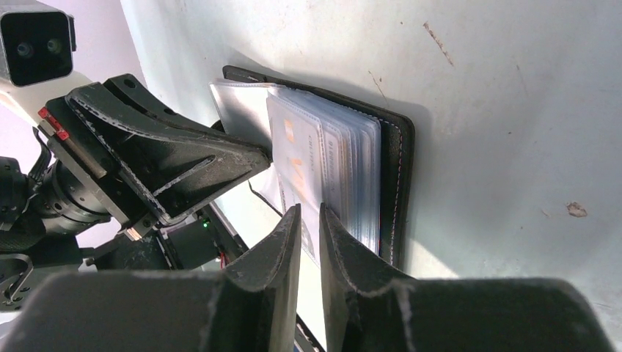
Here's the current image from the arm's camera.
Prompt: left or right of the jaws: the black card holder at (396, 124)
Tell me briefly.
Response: Right for the black card holder.

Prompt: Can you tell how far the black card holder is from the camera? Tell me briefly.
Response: Around 0.112 m.

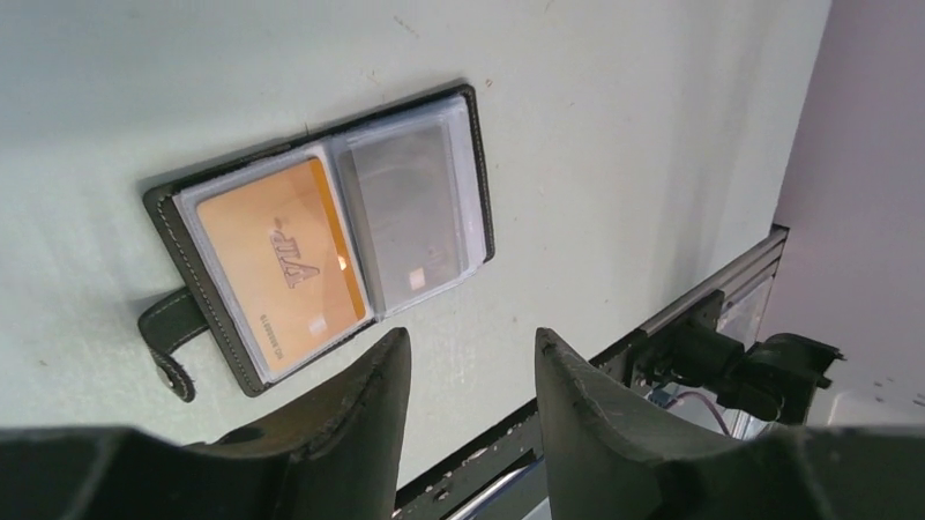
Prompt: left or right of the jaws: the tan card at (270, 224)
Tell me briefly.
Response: Left for the tan card.

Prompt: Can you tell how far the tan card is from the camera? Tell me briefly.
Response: Around 0.205 m.

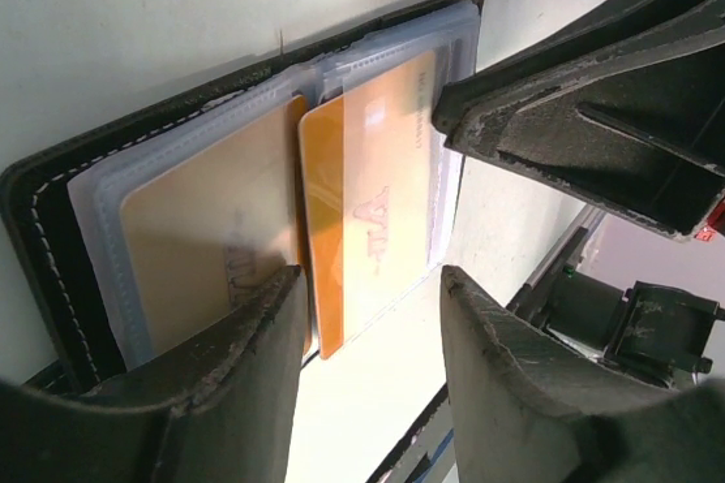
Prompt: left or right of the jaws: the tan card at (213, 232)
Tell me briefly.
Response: Left for the tan card at (213, 232).

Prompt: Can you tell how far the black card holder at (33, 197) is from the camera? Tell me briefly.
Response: Around 0.084 m.

